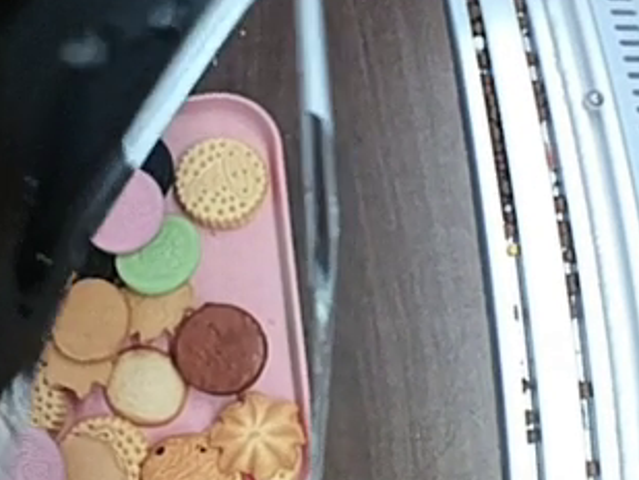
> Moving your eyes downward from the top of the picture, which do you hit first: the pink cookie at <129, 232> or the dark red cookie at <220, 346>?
the pink cookie
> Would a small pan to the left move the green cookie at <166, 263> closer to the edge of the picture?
no
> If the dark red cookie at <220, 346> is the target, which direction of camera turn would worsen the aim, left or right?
right
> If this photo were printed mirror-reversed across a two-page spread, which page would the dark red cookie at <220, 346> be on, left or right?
right
